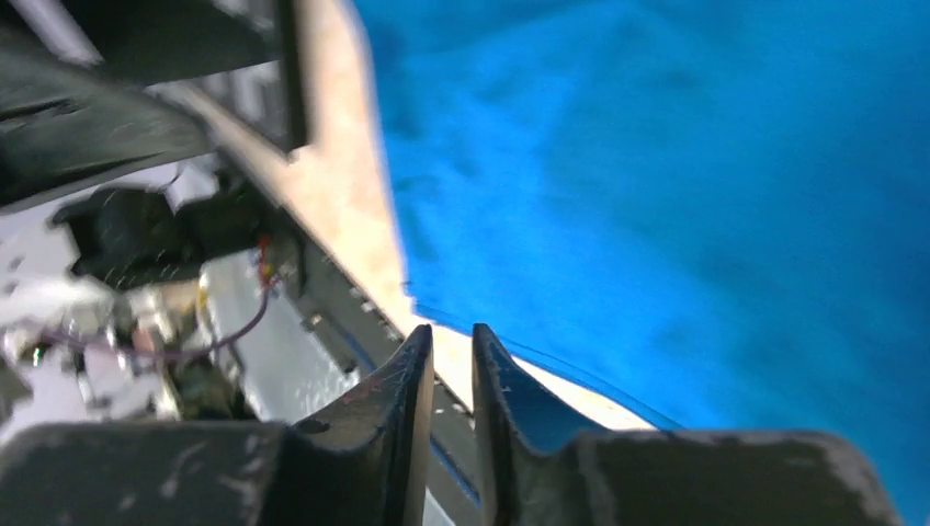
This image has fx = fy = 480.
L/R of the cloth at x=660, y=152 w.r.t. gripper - right
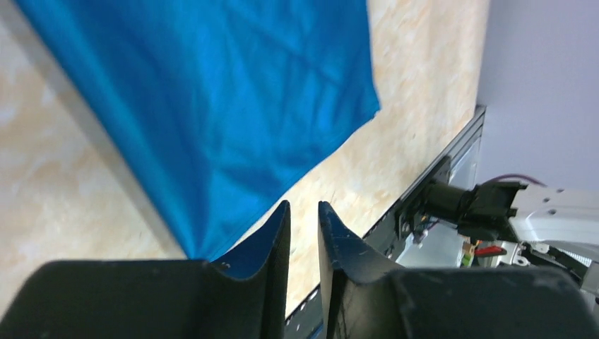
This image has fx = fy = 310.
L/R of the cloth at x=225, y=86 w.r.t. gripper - left
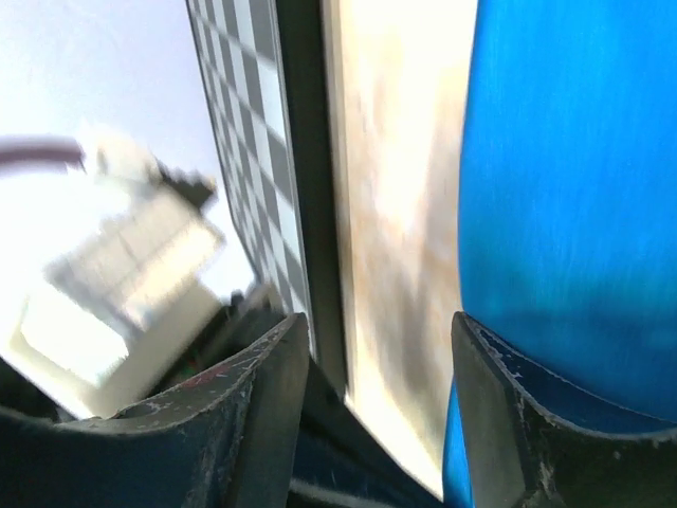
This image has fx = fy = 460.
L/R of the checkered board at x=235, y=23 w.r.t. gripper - left
